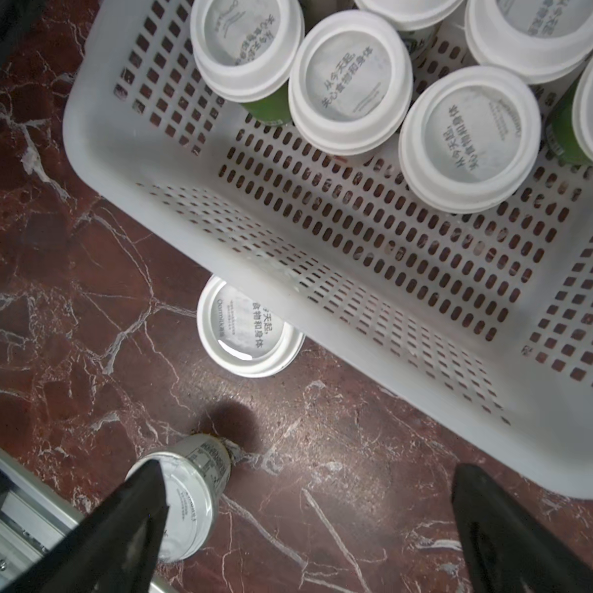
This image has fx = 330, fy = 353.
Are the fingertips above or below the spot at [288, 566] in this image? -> above
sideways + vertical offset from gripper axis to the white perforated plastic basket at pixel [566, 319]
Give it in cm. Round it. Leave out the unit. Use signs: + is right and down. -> 17, 2
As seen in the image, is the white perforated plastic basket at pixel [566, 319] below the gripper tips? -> no
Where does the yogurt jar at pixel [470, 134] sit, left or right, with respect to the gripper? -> right
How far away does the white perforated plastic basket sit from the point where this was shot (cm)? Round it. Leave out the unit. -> 21
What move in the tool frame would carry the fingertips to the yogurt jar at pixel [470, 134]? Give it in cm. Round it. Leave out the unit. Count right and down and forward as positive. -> 9, -8, 14
